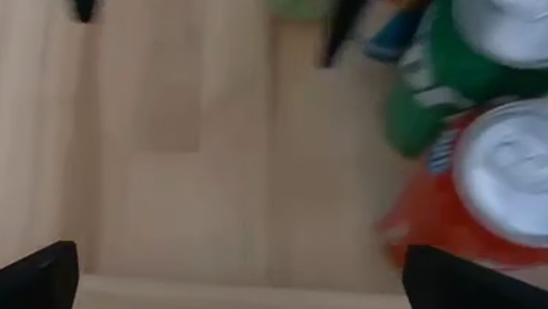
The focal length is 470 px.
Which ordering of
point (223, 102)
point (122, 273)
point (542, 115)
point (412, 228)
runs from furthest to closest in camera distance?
point (223, 102) → point (122, 273) → point (412, 228) → point (542, 115)

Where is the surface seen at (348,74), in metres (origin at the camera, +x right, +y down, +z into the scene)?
(0.048, -0.052, 0.327)

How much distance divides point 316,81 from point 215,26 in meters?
0.08

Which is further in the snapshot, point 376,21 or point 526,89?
point 376,21

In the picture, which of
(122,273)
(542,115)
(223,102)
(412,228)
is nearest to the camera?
(542,115)

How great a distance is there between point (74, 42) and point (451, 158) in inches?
10.67

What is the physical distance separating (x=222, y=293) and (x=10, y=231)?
15.8cm

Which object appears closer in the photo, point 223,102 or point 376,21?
point 376,21

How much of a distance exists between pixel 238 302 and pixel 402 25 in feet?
0.59

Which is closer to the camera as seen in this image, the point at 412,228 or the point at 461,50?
the point at 461,50

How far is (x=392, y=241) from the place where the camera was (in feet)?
0.87

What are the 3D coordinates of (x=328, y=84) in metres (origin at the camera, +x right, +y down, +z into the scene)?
(0.035, -0.046, 0.324)

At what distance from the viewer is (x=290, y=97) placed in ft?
1.05

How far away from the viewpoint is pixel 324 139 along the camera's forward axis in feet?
1.03

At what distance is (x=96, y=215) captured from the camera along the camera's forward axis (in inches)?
11.64

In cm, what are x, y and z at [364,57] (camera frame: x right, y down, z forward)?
(5.9, -6.4, 33.0)

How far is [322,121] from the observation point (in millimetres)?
317

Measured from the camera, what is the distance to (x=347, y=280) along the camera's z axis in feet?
0.94

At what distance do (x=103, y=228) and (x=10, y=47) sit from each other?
0.16m

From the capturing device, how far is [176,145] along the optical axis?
12.25 inches

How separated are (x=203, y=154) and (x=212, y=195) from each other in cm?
2.8

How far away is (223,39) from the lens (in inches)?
13.19

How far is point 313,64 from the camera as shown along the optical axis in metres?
0.33
